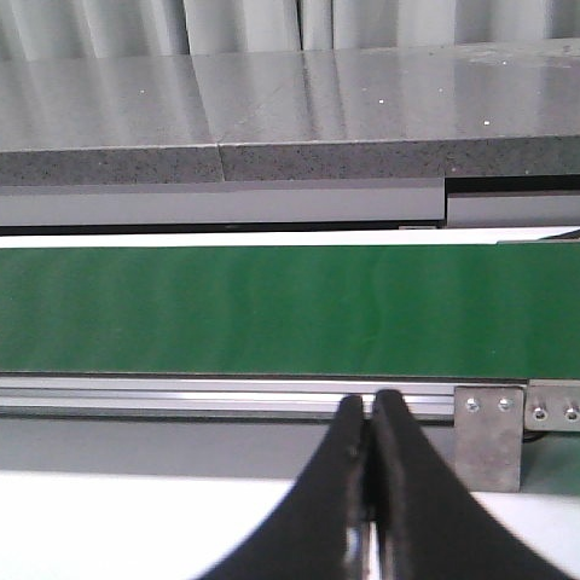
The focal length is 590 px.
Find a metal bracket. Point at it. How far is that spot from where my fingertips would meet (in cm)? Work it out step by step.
Where the fingertips would meet: pixel (377, 438), depth ~ 11.7 cm
Metal bracket: pixel (486, 411), depth ~ 28.8 cm
Ahead = object depth - fingertip depth = 28.8 - 11.7 = 17.1 cm
Right of the fingertips ~ 5.4 cm
Down from the fingertips ~ 3.3 cm
Distance = sqrt(ahead**2 + right**2 + down**2) = sqrt(17.1**2 + 5.4**2 + 3.3**2) = 18.2 cm
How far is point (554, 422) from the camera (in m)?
0.28
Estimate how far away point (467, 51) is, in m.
0.95
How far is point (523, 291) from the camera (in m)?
0.35
